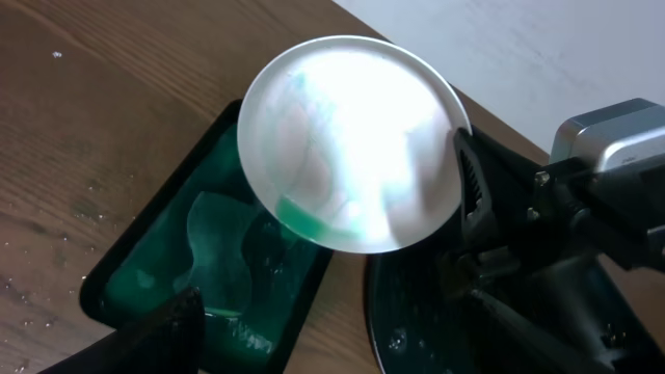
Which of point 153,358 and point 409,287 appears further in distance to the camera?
point 409,287

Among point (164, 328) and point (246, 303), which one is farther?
point (246, 303)

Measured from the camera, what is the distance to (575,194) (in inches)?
5.15

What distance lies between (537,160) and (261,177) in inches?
24.44

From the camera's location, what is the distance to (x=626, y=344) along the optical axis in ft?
0.496

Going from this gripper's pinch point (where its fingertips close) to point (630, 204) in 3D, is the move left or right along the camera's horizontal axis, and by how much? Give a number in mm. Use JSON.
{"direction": "right", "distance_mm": 108}

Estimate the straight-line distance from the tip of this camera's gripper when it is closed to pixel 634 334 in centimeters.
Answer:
15.4

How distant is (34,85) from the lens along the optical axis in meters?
0.347

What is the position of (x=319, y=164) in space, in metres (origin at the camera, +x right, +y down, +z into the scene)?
(-0.012, -0.019, 0.276)

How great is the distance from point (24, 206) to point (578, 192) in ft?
1.367

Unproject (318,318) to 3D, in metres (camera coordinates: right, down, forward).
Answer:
(-0.018, 0.147, 0.379)

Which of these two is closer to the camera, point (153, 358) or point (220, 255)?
point (153, 358)

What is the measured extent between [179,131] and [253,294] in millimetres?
206

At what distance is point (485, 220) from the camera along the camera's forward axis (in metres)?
0.187

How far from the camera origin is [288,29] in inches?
20.71

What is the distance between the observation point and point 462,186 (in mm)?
231

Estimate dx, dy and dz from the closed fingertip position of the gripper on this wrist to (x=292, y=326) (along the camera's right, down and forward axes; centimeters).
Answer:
(-4.4, 11.5, 26.4)

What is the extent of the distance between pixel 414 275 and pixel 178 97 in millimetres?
375

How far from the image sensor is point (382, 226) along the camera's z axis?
27.1 centimetres

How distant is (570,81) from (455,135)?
48.8 centimetres

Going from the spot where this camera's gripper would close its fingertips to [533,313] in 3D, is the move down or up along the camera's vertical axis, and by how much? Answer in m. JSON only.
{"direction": "down", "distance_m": 0.030}

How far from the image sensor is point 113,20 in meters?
0.411

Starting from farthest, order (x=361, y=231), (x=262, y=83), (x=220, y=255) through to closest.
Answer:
(x=220, y=255)
(x=361, y=231)
(x=262, y=83)

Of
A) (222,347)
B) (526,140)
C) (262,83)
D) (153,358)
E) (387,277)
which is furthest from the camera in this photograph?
(526,140)

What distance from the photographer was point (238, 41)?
0.478m

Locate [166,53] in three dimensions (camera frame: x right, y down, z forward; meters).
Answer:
(-0.212, -0.170, 0.424)

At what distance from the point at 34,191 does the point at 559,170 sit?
1.350ft
